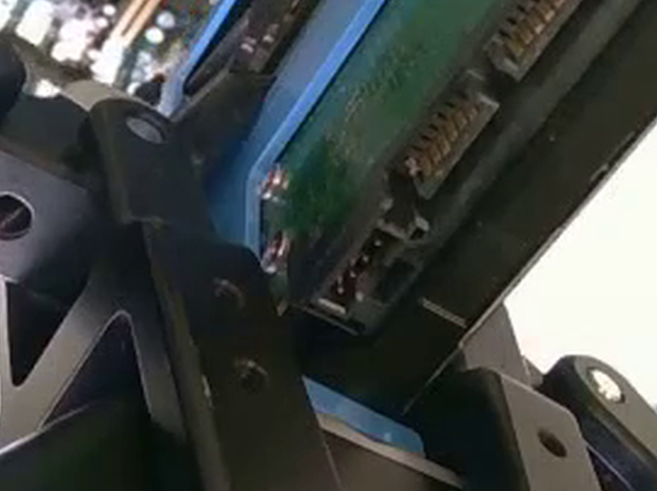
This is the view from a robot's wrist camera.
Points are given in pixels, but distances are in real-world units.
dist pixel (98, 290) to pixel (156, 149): 21 mm
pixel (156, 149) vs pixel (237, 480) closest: Pixel (237, 480)
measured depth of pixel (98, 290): 98 mm
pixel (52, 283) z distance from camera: 110 mm
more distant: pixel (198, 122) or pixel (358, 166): Pixel (198, 122)
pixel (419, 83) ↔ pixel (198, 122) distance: 41 mm
